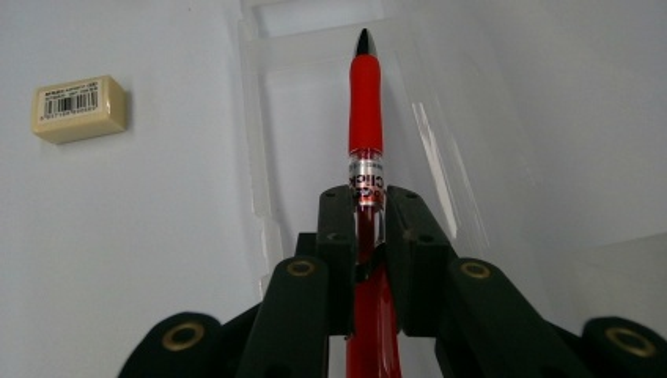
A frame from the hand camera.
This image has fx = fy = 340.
Could you estimate how far the red pen located at (365, 93) is from the camera?
A: 98 mm
B: 52 mm
=> A
Depth check: which is nearer the camera, point (142, 120) or point (626, 200)?
A: point (626, 200)
B: point (142, 120)
=> A
What's the length of the vector from the red pen located at (365, 93) to point (626, 200)?
A: 116 mm
B: 59 mm
C: 30 mm
D: 15 mm
=> A
Can you tell how far point (136, 282) is from the camera?
A: 196 mm
B: 132 mm
C: 89 mm
=> B
Not the pixel distance, the real one: how far is point (400, 126) from point (136, 282)?
A: 71 mm
B: 124 mm
C: 218 mm
D: 40 mm
=> B
What's the depth of point (604, 186) in this frame?
A: 76 mm
B: 135 mm
=> B
